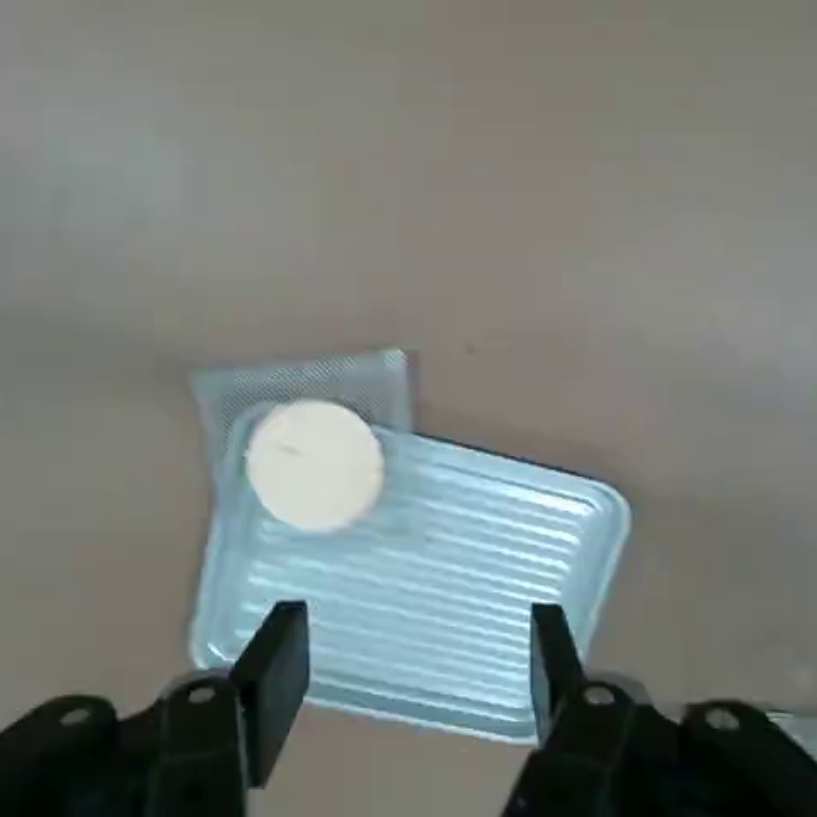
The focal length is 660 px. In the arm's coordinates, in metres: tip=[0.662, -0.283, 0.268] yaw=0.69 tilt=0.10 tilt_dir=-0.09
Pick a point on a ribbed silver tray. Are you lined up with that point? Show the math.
Ribbed silver tray: pixel (421, 594)
Going straight down, the gripper lands at: (418, 413)
Error right in the picture ≈ 0.001 m
Error up in the picture ≈ -0.125 m
Picture right, in the arm's axes = (cos(yaw), sin(yaw)) = (cos(0.69), sin(0.69)) = (0.771, 0.637)
Picture up, in the arm's axes = (-sin(yaw), cos(yaw)) = (-0.637, 0.771)
Move = error right × picture right + error up × picture up = 0.001 × (0.771, 0.637) + (-0.125) × (-0.637, 0.771) = (0.080, -0.096) m
Goal = tip + move = (0.662, -0.283) + (0.080, -0.096) = (0.742, -0.379) m
Length of the move = √(0.080² + (-0.096)²) = 0.125 m
Lined up (within 0.02 m)? 0.125 ≥ 0.02, so no
